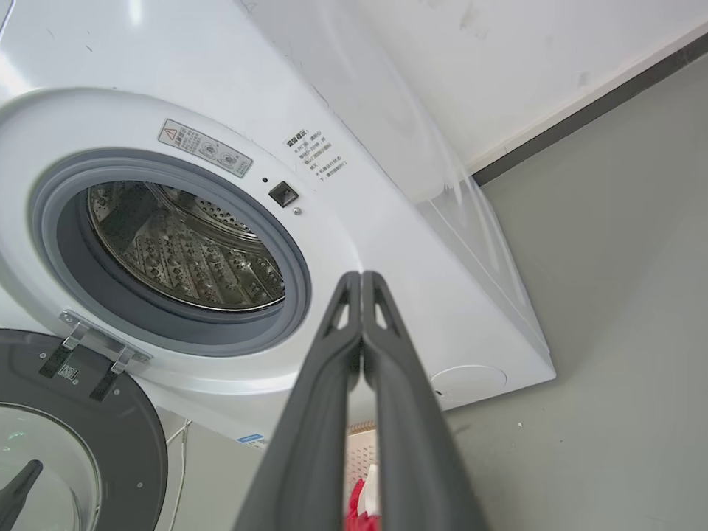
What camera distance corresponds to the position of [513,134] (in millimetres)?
869

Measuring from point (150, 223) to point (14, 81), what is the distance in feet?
1.52

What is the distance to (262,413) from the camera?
0.65 m

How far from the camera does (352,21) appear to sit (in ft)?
1.87

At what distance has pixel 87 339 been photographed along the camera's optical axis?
53.6 centimetres

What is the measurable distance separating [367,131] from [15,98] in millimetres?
301

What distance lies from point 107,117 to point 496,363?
529mm

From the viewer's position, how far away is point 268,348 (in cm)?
54.1

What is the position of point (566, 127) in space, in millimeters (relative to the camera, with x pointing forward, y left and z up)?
(837, -498, 326)

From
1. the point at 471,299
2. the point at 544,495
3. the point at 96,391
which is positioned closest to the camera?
the point at 471,299

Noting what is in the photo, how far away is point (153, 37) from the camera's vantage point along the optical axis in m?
0.26

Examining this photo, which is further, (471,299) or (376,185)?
(471,299)

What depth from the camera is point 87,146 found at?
1.105ft

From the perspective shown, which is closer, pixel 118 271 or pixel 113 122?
pixel 113 122

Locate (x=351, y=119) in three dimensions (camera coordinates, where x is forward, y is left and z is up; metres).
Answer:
(0.311, 0.003, 0.126)

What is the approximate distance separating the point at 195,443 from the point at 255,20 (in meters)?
1.18

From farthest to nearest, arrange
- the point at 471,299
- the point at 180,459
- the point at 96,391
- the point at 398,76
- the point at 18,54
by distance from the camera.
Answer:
the point at 180,459
the point at 398,76
the point at 96,391
the point at 471,299
the point at 18,54

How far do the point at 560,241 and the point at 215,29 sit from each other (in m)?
0.68

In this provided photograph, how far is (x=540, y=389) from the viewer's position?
556mm

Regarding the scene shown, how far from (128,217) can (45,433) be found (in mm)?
365

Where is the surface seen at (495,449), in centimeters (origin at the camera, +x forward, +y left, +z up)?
(54.6, -21.4, -27.9)

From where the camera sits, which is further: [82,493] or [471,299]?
[82,493]

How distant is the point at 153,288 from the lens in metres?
0.60
